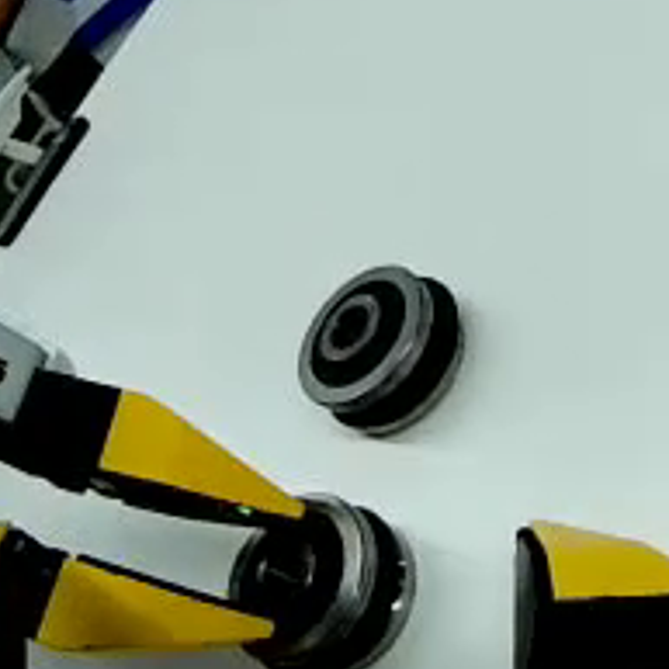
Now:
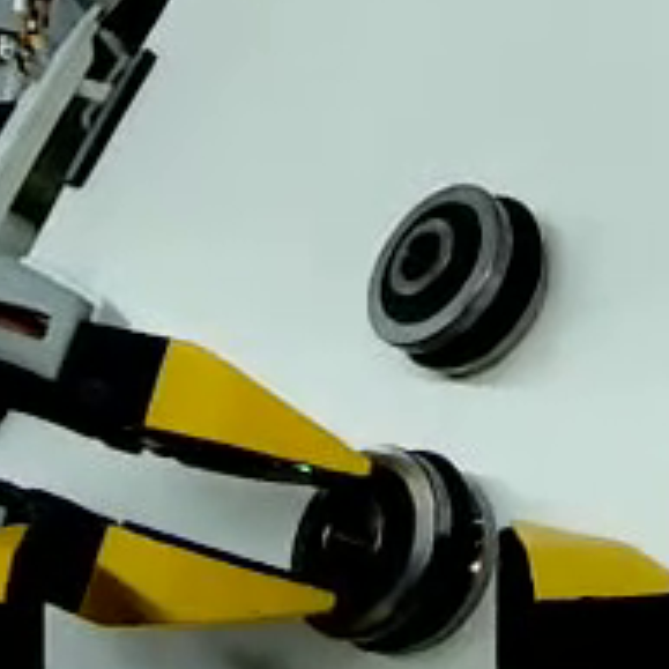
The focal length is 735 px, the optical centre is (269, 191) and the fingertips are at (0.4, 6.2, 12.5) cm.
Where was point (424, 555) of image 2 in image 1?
[351, 591]
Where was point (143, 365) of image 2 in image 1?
[98, 411]
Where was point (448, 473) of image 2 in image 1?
[373, 519]
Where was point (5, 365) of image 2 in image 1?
out of view
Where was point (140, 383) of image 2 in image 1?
[95, 427]
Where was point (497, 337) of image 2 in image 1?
[415, 402]
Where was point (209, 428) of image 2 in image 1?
[158, 470]
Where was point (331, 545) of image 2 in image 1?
[266, 580]
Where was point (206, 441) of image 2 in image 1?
[153, 483]
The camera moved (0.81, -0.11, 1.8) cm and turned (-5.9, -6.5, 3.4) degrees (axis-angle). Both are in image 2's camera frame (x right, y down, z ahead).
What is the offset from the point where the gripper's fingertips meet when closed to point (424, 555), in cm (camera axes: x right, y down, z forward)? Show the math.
Same point in image 1: (351, 591)
Lens distortion: too large to triangulate
Estimated depth ≈ 11.8 cm
Right of the camera ≈ 2.8 cm
Down from the camera ≈ 6.5 cm
From the fingertips = (right, down, depth) - fingertips = (2.8, 6.5, 11.8) - (0.4, 6.2, 12.5) = (2.4, 0.3, -0.7) cm
If I closed now, would that point be between the fingertips? maybe
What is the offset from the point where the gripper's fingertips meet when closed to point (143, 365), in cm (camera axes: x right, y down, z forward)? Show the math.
Same point in image 1: (98, 411)
Lens distortion: too large to triangulate
Estimated depth ≈ 14.7 cm
Right of the camera = (x - centre x) · depth / focal length = (143 - 269) · 14.7 / 735 = -2.5 cm
Down from the camera = (y - centre y) · depth / focal length = (365 - 191) · 14.7 / 735 = 3.5 cm
From the fingertips = (right, down, depth) - fingertips = (-2.5, 3.5, 14.7) - (0.4, 6.2, 12.5) = (-2.9, -2.7, 2.2) cm
If I closed now, would that point be between the fingertips? no
